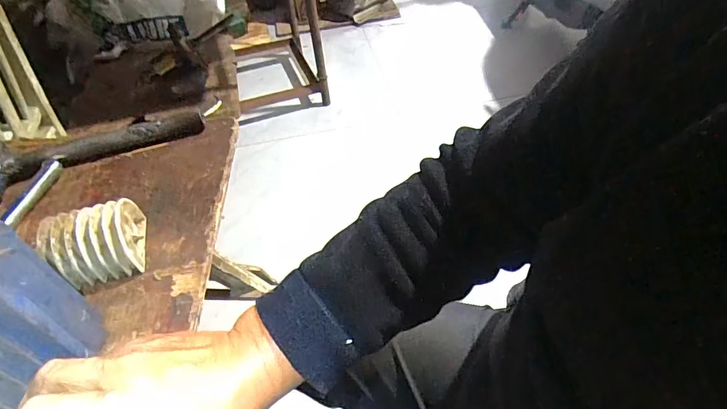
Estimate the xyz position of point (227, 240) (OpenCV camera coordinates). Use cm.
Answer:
(-41.2, 11.0, 130.3)

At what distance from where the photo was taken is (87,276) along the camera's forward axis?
44.4cm

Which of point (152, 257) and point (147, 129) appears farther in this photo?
point (147, 129)

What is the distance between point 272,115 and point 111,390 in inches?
61.86

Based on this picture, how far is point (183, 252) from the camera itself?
478 millimetres

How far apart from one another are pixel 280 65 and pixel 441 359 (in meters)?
1.743

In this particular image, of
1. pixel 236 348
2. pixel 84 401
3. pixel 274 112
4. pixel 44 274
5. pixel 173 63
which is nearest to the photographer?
pixel 84 401

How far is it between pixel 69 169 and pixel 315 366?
48.5 centimetres

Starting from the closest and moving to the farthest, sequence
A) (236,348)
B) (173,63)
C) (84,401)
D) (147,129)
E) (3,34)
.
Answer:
(84,401)
(236,348)
(147,129)
(3,34)
(173,63)

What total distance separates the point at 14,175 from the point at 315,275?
0.493 metres

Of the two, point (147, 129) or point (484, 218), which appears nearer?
point (484, 218)

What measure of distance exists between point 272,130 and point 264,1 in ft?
4.258

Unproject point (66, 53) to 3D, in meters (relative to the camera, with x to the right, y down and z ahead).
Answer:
(-1.389, -0.707, 2.016)

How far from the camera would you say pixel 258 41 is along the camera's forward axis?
6.859 ft

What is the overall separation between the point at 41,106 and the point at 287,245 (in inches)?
29.99

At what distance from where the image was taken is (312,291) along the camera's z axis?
0.313 meters

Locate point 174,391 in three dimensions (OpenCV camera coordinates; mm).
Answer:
(-117, 116, 267)

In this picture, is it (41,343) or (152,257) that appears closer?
(41,343)

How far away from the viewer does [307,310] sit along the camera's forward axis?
30.6cm

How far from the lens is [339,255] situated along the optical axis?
0.325 metres

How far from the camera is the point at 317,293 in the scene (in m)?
0.312

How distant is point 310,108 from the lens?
167.5 cm

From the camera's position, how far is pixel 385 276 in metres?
0.320
